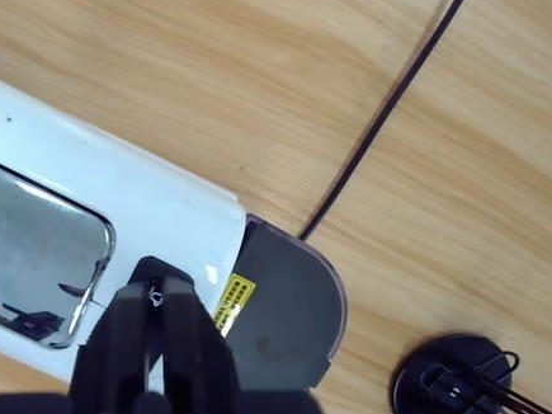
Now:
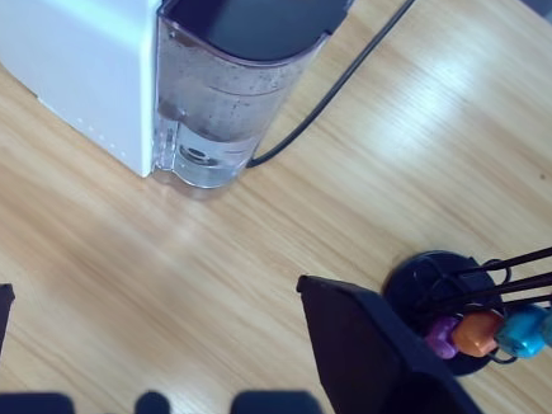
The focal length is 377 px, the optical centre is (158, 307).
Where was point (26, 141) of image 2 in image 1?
hidden
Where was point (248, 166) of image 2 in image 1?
hidden
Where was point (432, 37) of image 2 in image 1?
[466, 64]
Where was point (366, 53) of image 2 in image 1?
[385, 115]
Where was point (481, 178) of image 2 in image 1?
[507, 243]
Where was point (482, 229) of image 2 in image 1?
[501, 299]
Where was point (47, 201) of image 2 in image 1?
hidden
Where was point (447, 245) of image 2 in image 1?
[461, 324]
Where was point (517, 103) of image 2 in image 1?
out of view
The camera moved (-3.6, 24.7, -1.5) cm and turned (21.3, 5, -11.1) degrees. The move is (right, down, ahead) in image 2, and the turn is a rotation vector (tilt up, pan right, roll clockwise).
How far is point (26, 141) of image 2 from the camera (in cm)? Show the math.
In image 1: hidden, so can't triangulate
Estimated depth ~ 34.2 cm
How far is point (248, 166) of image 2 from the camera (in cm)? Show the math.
In image 1: hidden, so can't triangulate
Estimated depth ~ 34.3 cm
